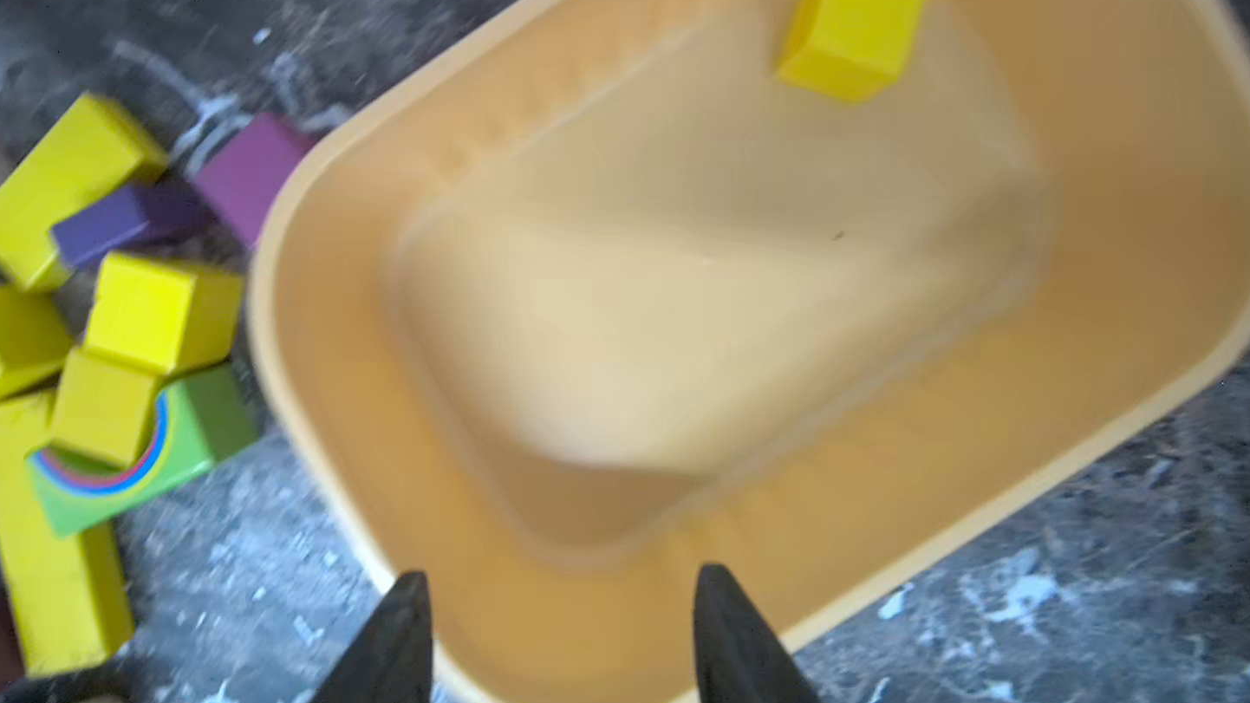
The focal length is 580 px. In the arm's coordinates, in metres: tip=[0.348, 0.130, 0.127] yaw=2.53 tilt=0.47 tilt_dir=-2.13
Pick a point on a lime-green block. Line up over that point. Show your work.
Lime-green block: pixel (184, 446)
Spot straight below the gripper: (572, 421)
Offset right in the image ≈ -0.125 m
Offset up in the image ≈ -0.005 m
Image right, in the arm's axes = (cos(yaw), sin(yaw)) = (cos(2.53), sin(2.53)) = (-0.819, 0.574)
Image up, in the arm's axes = (-sin(yaw), cos(yaw)) = (-0.574, -0.819)
Move = offset right * image right + offset up * image up = -0.125 * (-0.819, 0.574) + (-0.005) * (-0.574, -0.819) = (0.105, -0.068) m
Target = tip + move = (0.348, 0.130) + (0.105, -0.068) = (0.453, 0.062) m
Distance to move = sqrt(0.105^2 + (-0.068)^2) = 0.125 m
Lined up already (within 0.02 m)? 0.125 >= 0.02, so no
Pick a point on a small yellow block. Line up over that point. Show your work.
Small yellow block: pixel (102, 405)
Spot straight below the gripper: (572, 421)
Offset right in the image ≈ -0.151 m
Offset up in the image ≈ 0.008 m
Image right, in the arm's axes = (cos(yaw), sin(yaw)) = (cos(2.53), sin(2.53)) = (-0.819, 0.574)
Image up, in the arm's axes = (-sin(yaw), cos(yaw)) = (-0.574, -0.819)
Move = offset right * image right + offset up * image up = -0.151 * (-0.819, 0.574) + 0.008 * (-0.574, -0.819) = (0.119, -0.093) m
Target = tip + move = (0.348, 0.130) + (0.119, -0.093) = (0.467, 0.037) m
Distance to move = sqrt(0.119^2 + (-0.093)^2) = 0.151 m
Lined up already (within 0.02 m)? 0.151 >= 0.02, so no
